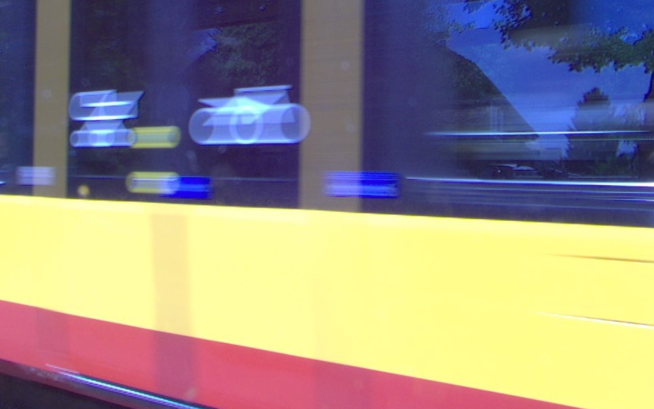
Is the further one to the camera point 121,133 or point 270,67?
point 121,133

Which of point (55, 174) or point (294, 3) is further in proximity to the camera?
point (55, 174)

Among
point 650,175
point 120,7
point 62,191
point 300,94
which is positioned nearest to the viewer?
point 650,175

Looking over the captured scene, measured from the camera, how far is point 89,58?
282 cm

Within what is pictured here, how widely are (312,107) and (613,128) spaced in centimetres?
95

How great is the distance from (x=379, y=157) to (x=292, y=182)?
317 mm

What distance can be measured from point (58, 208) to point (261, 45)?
4.16 ft

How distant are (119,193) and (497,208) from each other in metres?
1.53

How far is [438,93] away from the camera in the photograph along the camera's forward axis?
237 cm

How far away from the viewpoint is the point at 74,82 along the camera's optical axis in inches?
115

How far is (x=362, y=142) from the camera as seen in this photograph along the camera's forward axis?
7.51ft

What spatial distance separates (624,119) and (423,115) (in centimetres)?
72

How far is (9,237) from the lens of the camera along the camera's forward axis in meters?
3.18

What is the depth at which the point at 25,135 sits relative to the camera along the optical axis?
3455 mm

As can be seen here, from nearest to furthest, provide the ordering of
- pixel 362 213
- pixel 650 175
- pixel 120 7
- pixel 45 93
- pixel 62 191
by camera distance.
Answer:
pixel 650 175 → pixel 362 213 → pixel 120 7 → pixel 62 191 → pixel 45 93

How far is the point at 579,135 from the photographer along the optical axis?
1.95 m

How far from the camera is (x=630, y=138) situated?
1.92m

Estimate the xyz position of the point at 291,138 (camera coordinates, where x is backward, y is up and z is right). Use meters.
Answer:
(-2.33, 0.22, -0.12)

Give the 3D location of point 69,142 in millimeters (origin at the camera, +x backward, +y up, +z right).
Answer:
(-2924, 262, -1137)

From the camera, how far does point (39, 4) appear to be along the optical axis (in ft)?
11.2

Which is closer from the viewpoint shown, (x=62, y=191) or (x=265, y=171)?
(x=265, y=171)

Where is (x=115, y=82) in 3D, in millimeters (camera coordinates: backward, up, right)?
(-2735, 486, -874)

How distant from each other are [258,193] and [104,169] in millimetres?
764
